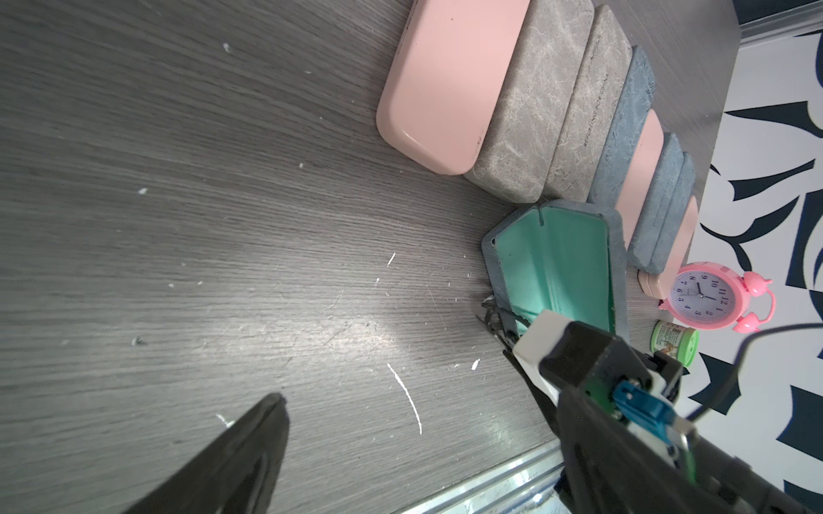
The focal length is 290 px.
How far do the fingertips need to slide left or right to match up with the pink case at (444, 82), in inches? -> 0.6 in right, approximately.
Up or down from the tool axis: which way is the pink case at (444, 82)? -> Shift up.
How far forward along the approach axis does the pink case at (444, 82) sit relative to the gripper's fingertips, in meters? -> I'd say 0.124 m.
